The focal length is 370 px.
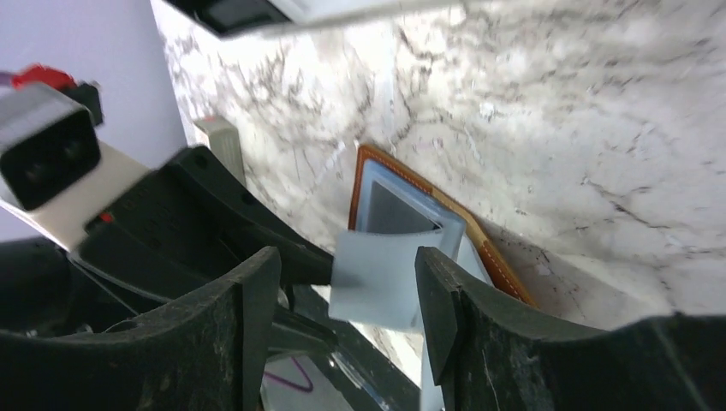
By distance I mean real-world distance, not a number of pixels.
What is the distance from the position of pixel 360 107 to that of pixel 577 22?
0.424 ft

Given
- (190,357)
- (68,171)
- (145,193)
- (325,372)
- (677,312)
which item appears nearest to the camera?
(190,357)

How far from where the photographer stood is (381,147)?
22.4 centimetres

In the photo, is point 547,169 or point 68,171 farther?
point 68,171

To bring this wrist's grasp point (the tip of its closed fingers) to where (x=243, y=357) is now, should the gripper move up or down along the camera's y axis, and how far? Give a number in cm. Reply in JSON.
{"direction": "down", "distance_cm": 2.3}

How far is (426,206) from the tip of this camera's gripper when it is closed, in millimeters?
61

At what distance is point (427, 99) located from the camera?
0.184 m

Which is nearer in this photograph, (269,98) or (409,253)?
(409,253)

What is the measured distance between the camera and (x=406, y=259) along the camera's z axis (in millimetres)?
189

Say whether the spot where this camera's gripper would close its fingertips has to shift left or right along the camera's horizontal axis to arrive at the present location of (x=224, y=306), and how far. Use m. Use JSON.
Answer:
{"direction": "left", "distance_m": 0.027}

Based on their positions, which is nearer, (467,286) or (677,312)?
(467,286)

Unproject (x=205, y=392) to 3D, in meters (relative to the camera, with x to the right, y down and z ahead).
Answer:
(-0.034, 0.039, 0.078)

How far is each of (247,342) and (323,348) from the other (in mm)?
83

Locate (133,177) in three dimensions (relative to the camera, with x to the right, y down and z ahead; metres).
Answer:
(-0.125, -0.016, 0.198)

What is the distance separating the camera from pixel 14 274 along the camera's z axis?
20.1cm

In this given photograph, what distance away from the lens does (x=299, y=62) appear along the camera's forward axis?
0.873 feet

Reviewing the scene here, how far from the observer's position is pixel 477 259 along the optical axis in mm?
183

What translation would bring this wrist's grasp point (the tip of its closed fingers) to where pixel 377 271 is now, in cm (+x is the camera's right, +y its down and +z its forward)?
(1.3, 1.4, 4.4)

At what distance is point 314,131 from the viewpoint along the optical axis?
28.0 centimetres

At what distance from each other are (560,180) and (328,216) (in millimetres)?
197

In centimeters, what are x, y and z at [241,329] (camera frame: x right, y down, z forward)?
(-3.4, 3.3, 10.0)

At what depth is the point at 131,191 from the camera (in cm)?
18.7

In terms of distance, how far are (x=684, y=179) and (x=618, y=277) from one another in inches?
1.70

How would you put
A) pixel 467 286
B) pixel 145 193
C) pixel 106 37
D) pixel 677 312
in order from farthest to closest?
pixel 106 37 > pixel 145 193 > pixel 677 312 > pixel 467 286

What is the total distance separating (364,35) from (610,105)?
0.132 meters

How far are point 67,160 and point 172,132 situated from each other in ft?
1.730

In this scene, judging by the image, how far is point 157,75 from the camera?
596 millimetres
